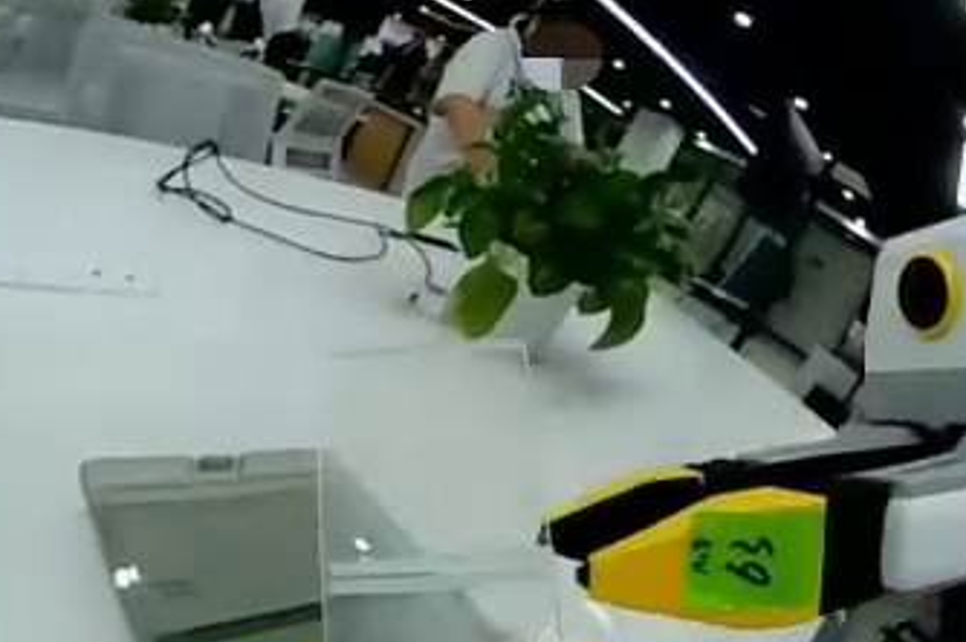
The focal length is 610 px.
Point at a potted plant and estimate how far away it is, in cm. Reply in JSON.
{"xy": [562, 224], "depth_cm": 63.9}
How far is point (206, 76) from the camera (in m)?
1.028
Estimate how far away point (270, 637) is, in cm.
23.9
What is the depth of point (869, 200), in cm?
433.1
